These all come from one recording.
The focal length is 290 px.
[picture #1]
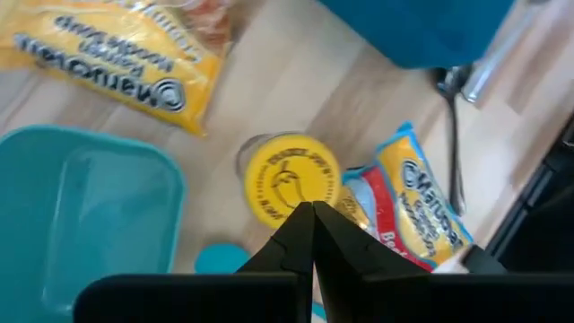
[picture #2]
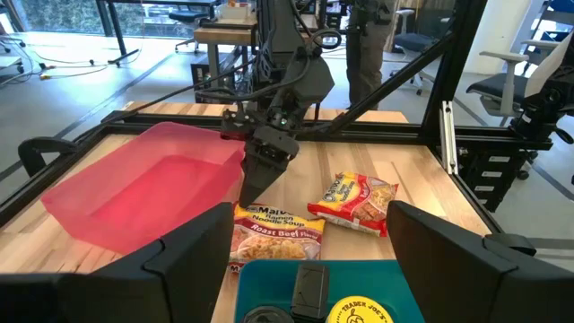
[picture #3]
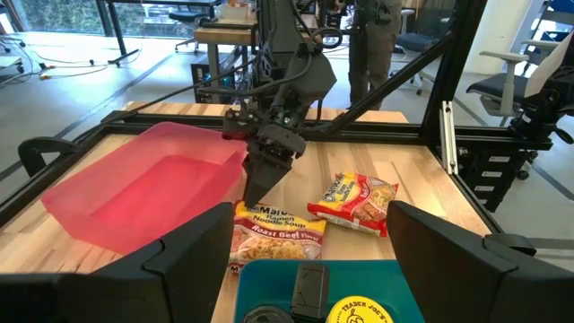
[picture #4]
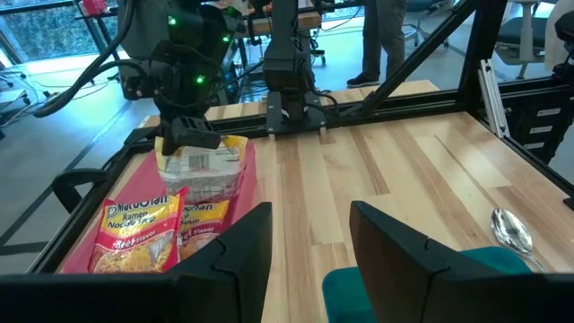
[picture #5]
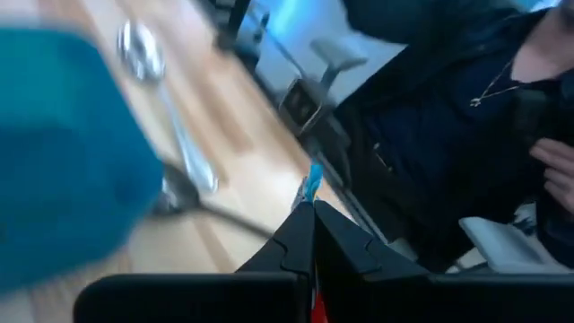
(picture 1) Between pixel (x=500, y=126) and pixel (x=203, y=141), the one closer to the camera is pixel (x=203, y=141).
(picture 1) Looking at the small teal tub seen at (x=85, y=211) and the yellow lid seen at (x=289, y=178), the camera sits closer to the yellow lid.
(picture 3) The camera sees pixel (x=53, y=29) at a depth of 415.0 cm.
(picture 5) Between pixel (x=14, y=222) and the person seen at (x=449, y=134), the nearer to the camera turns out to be pixel (x=14, y=222).
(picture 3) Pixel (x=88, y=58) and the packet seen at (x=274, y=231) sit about 462.8 cm from each other.
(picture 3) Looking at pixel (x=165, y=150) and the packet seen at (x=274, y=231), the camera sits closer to the packet seen at (x=274, y=231).
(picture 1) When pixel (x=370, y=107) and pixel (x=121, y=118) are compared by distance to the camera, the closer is pixel (x=121, y=118).
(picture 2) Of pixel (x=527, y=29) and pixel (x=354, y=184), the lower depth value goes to pixel (x=354, y=184).
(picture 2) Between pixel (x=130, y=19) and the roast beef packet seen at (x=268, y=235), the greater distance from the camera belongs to pixel (x=130, y=19).
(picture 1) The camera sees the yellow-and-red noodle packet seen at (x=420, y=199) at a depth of 22.4 cm.
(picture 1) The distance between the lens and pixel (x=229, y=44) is 23.0 cm.
